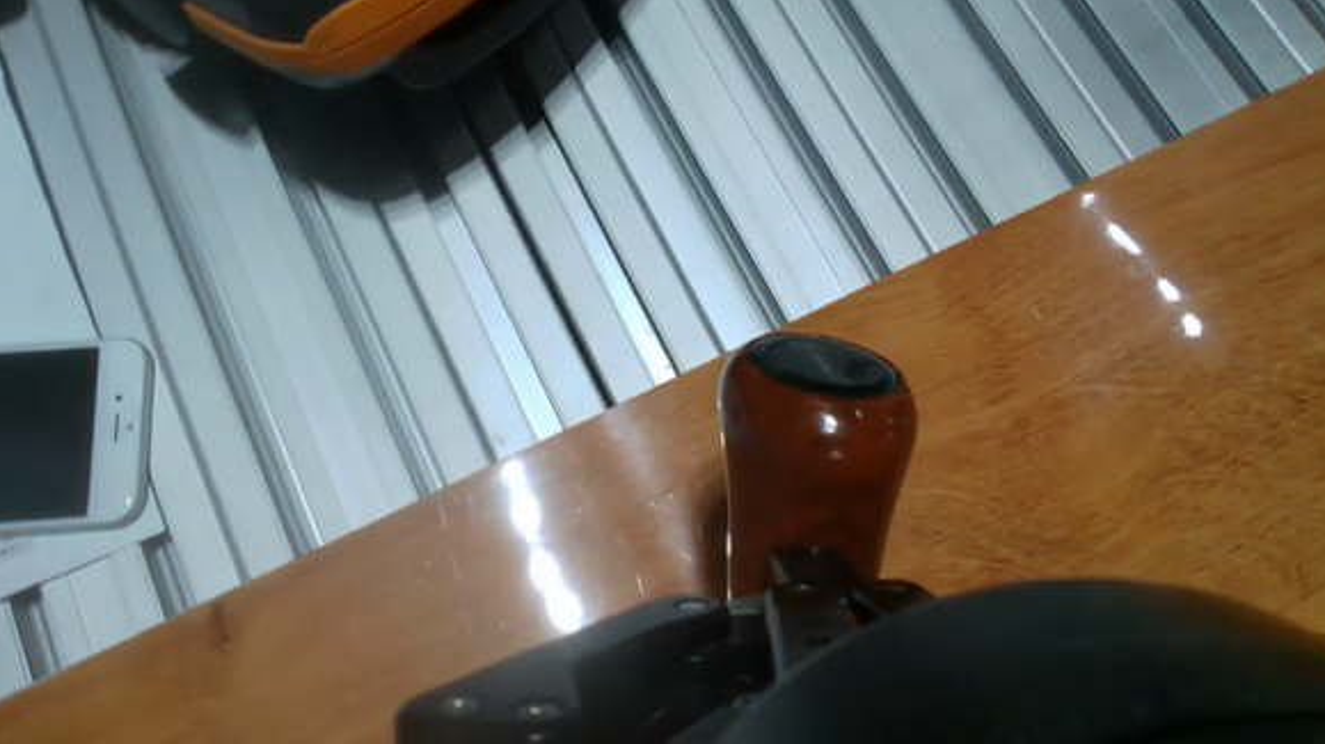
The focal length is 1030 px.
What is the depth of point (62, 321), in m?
0.372
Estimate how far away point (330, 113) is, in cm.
40.6
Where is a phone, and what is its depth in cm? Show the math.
Pixel: (14, 422)
Edge pixels: (12, 351), (25, 532)
Size in pixels = √((25 − 12)² + (532 − 351)²) = 181 px
Actual size ≈ 6.4 cm
Depth = focal length × actual size / size in pixels = 1030 × 6.4 / 181 = 36.4 cm
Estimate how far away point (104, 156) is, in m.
0.397
